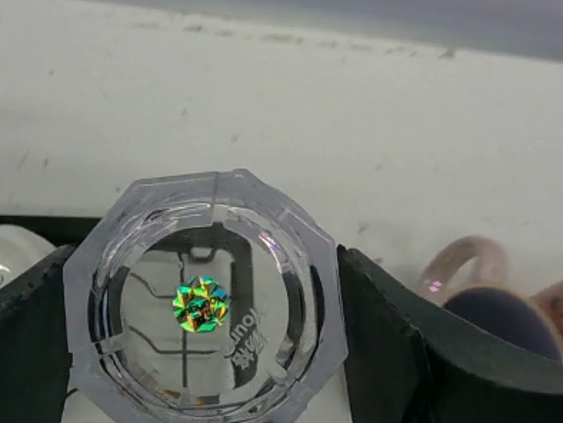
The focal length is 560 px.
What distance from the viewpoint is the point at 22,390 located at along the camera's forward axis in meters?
0.097

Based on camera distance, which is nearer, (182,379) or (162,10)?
(182,379)

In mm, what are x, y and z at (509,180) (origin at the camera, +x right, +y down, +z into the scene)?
(191, -26, 483)

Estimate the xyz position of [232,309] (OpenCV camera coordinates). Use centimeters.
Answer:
(-1.1, 2.2, 12.6)

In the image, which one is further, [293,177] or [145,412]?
[293,177]

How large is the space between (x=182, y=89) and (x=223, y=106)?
35 millimetres

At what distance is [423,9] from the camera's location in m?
0.511

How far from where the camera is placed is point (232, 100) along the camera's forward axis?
17.43 inches

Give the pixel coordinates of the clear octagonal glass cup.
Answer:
(266, 343)

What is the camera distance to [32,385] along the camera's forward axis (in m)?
0.102

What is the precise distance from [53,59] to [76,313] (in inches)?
13.80

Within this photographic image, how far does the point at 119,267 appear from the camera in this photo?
123 millimetres

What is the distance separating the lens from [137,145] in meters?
0.410

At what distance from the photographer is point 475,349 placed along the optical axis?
8.4cm

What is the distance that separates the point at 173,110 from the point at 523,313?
10.93 inches

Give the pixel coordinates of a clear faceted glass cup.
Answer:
(202, 279)

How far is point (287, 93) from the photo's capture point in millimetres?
458

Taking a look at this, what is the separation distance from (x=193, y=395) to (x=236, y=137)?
1.071ft

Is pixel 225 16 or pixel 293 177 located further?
pixel 225 16
